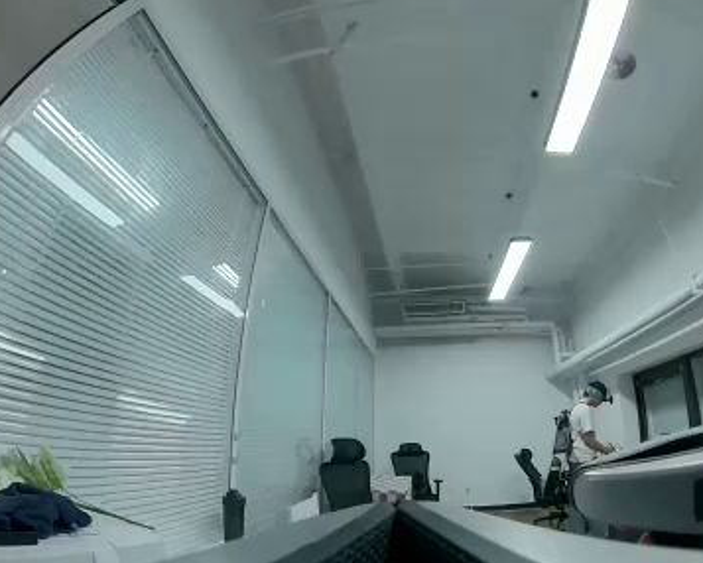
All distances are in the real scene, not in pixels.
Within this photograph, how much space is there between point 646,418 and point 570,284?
2051 millimetres

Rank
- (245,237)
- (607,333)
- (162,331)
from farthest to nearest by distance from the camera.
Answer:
(607,333)
(245,237)
(162,331)

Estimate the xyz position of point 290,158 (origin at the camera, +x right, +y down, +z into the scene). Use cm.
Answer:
(-39.0, -78.6, 190.0)

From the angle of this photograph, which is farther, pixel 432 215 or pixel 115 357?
pixel 432 215

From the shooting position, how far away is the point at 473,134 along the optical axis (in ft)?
7.117

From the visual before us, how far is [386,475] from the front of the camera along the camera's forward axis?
223.5 cm

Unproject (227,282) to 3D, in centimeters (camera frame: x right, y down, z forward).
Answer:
(-53.3, -0.8, 126.8)

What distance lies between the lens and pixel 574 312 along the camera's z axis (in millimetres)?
3624

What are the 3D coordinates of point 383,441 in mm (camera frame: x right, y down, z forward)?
(382, 2075, 3463)

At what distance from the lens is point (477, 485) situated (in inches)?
118.73

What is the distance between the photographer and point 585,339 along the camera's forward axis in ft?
10.735

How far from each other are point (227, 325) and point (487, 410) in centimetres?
362.4

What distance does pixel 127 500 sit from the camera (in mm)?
577

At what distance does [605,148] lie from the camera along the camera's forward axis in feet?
6.455

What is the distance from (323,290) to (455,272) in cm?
194.5

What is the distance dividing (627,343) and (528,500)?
242.2 centimetres

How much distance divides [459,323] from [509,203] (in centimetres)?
179.3

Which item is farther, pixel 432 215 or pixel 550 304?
pixel 550 304

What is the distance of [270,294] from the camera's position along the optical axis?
1.589 meters

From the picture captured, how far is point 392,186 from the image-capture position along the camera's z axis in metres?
2.659

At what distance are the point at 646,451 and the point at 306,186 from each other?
221.6 cm

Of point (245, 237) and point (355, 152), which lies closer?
point (245, 237)

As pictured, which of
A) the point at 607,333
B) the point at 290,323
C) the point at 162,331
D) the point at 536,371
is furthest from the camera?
the point at 536,371
